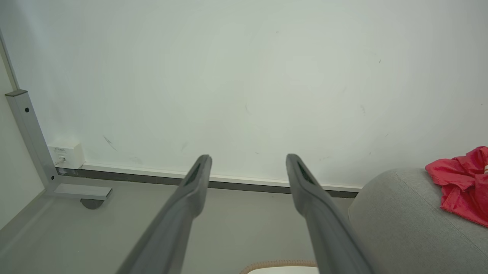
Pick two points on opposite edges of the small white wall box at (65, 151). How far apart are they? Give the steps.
True size ≈ 10.1 cm
Endpoints: (63, 140), (70, 168)
Apparent size = √((70 − 63)² + (168 − 140)²) = 29 px
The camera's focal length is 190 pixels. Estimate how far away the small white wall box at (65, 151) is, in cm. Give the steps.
Depth = focal length × true size / apparent size = 190 × 10.1 / 29 = 66.2 cm
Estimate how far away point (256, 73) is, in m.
0.579
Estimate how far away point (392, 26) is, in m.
0.537
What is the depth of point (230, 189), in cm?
80.4
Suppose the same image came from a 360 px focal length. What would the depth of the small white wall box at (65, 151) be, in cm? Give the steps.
Depth = focal length × true size / apparent size = 360 × 10.1 / 29 = 125.4 cm
